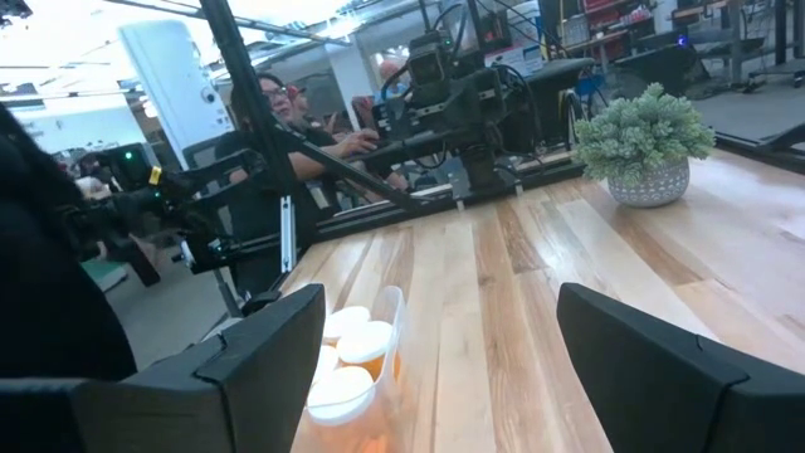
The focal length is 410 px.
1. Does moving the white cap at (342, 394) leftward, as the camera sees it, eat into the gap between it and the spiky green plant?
No.
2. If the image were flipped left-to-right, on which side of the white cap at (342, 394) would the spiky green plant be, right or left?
Left.
